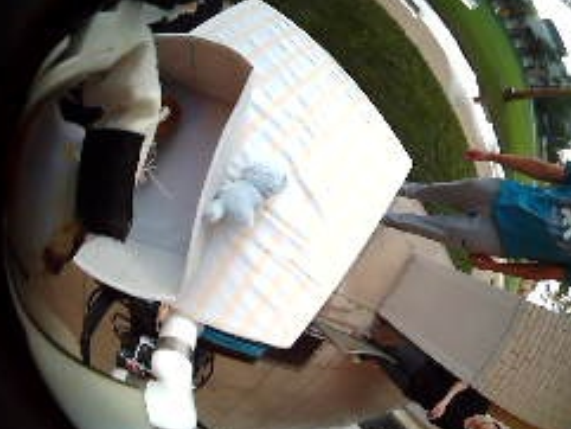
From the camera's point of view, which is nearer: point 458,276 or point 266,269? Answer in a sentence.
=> Pretty sure it's point 266,269.
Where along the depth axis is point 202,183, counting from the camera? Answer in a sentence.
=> I'd estimate 34.2 centimetres.
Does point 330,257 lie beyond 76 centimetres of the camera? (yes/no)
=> No
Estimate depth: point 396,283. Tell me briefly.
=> 158.2 centimetres from the camera.
